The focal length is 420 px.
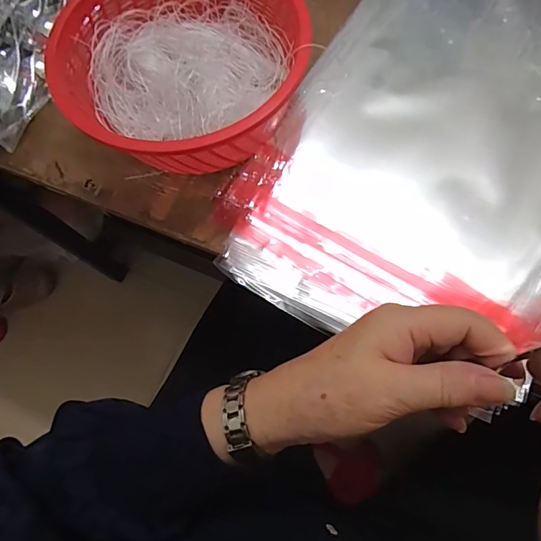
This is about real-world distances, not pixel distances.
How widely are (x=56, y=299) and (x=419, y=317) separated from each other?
3.508 feet

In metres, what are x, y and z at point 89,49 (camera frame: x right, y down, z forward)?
(-0.138, -0.169, 0.330)

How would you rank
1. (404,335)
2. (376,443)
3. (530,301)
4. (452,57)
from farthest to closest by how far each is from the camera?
1. (376,443)
2. (452,57)
3. (530,301)
4. (404,335)

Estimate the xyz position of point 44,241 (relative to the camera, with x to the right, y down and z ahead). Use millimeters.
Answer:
(-518, -66, 1007)

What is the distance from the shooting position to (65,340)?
1148mm

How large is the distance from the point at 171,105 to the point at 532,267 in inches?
11.62

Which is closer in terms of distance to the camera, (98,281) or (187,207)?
(187,207)

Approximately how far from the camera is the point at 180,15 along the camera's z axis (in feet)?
1.169

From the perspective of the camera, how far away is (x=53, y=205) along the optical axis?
95.3 cm

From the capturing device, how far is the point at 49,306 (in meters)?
1.092

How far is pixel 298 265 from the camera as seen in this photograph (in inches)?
12.18

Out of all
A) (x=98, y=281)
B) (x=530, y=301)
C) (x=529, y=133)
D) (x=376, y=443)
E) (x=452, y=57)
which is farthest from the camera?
(x=98, y=281)

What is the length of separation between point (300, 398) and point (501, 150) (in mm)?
251

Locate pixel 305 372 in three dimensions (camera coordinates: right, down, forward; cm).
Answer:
(1.8, 5.2, 21.6)

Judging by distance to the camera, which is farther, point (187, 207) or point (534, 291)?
point (187, 207)

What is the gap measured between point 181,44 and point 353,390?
298 mm

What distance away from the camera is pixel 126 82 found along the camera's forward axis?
1.125ft

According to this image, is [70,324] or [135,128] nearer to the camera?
[135,128]

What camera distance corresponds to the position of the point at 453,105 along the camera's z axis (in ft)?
1.094

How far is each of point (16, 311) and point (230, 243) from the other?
952mm

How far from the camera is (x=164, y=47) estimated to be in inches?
13.36

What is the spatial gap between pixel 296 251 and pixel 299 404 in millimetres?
131

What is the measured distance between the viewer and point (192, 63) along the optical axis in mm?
333
